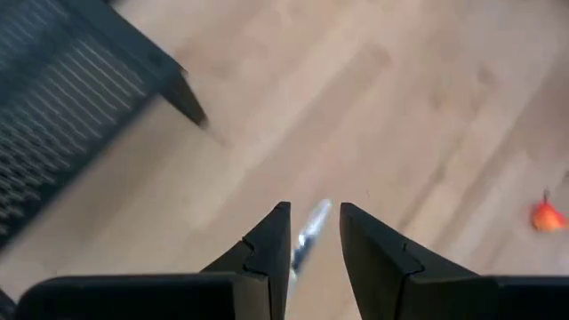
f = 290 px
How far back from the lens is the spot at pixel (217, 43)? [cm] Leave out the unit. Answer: 39.1
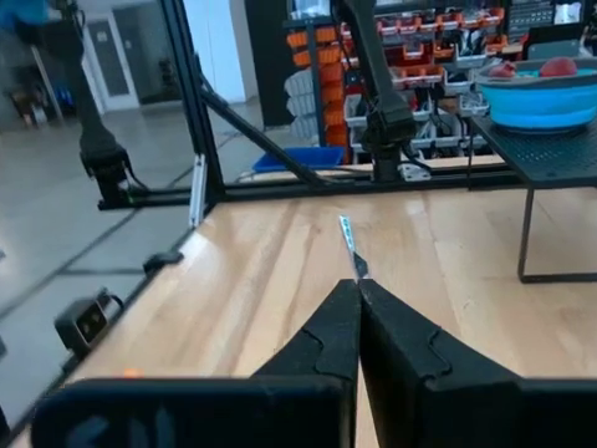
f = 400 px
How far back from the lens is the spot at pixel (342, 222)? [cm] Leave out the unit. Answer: 68.5
